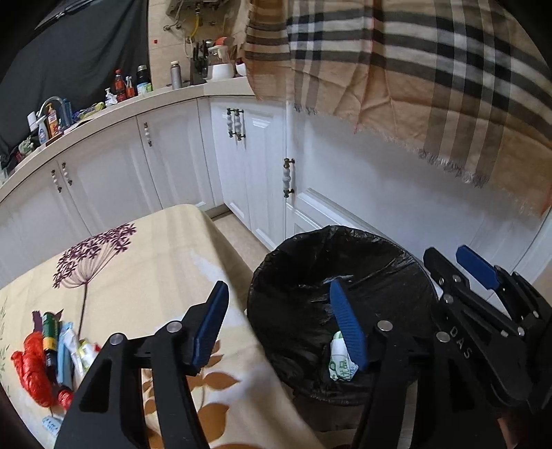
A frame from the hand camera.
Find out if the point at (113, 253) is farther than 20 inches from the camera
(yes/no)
no
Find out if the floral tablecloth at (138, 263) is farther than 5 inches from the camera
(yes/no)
yes
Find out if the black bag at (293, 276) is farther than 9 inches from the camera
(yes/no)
yes
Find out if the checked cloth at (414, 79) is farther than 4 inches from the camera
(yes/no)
yes
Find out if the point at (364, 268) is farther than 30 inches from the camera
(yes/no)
no
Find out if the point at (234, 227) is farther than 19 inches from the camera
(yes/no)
yes
